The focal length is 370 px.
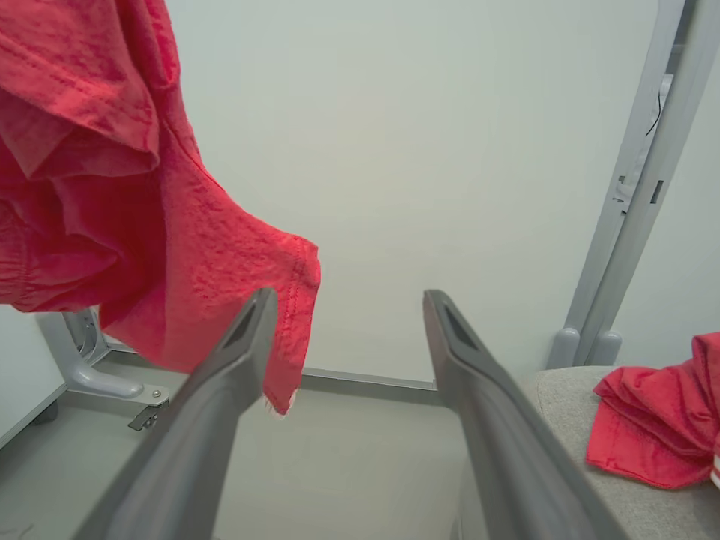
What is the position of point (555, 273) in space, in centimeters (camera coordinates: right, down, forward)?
(32.5, 0.6, 63.4)

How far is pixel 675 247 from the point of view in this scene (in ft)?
1.94

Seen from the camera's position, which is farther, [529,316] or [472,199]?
[529,316]

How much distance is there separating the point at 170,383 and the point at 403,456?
0.53 meters

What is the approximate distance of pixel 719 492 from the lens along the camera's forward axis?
258mm

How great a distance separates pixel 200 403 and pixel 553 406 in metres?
0.39

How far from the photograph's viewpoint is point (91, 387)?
2.220 feet

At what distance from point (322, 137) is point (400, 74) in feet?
0.48

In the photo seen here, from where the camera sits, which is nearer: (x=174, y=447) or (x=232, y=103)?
(x=174, y=447)

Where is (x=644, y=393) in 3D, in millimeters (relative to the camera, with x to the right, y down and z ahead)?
(226, 98, 300)

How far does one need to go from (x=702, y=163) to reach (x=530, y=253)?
26.0 cm

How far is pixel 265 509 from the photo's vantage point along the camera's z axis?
581mm

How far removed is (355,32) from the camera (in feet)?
1.68

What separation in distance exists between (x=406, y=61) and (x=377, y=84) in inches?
1.95

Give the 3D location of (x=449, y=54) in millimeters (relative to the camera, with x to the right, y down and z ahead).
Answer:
(124, -300, 514)

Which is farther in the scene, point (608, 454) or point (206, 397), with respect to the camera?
point (608, 454)

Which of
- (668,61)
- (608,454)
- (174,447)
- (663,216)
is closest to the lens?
(174,447)

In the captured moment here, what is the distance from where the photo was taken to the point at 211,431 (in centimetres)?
6.8

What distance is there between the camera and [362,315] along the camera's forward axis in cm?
71.0

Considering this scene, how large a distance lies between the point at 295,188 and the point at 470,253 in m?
0.32

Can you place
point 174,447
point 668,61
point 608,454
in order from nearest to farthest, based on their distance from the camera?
point 174,447 < point 608,454 < point 668,61

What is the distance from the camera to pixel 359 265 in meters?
0.67

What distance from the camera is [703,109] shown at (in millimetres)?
511
